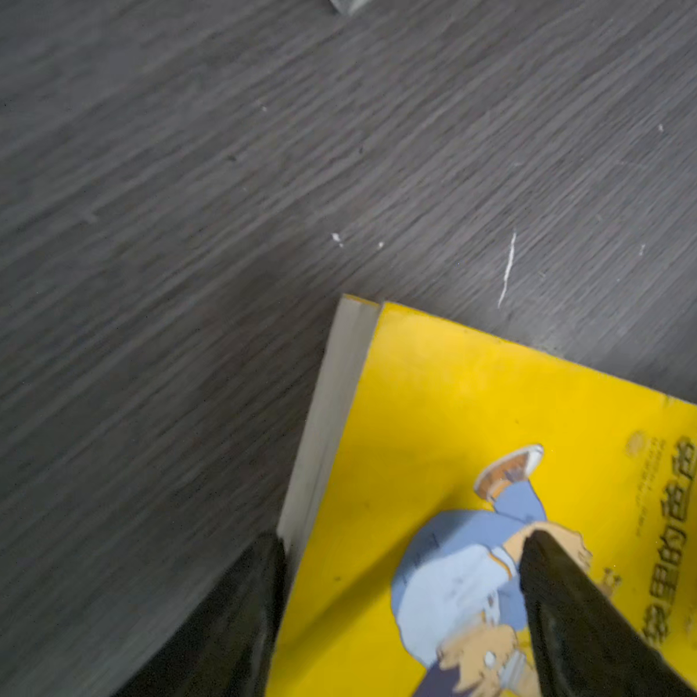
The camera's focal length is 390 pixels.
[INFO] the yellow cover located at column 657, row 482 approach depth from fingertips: 1.4in
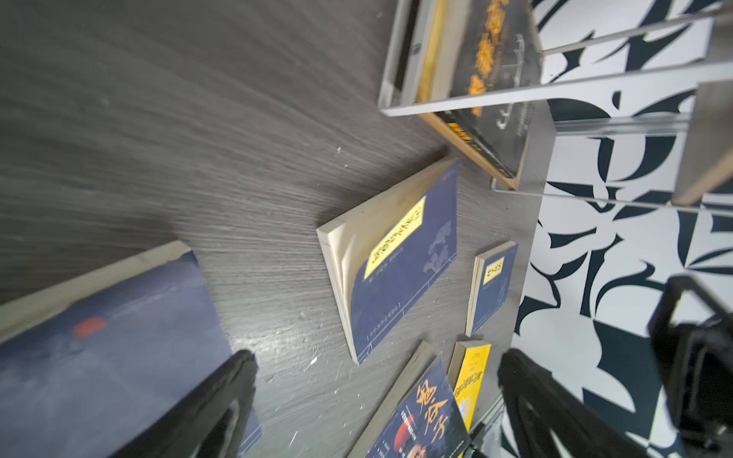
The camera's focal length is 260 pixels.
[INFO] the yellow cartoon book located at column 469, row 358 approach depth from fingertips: 8.6in
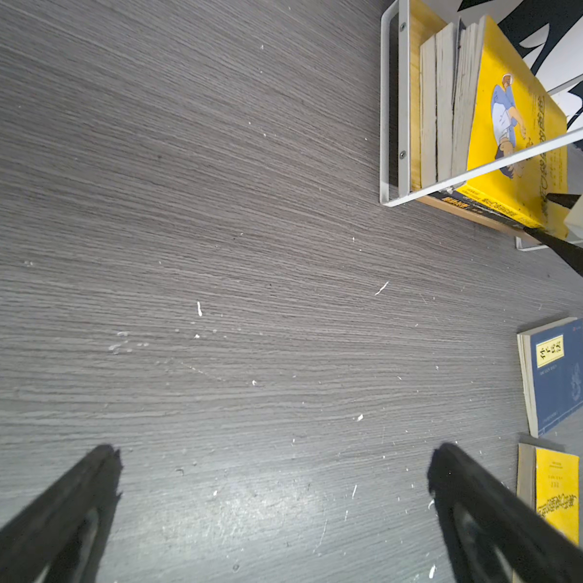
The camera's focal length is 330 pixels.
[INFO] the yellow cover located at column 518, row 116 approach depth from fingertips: 11.6in
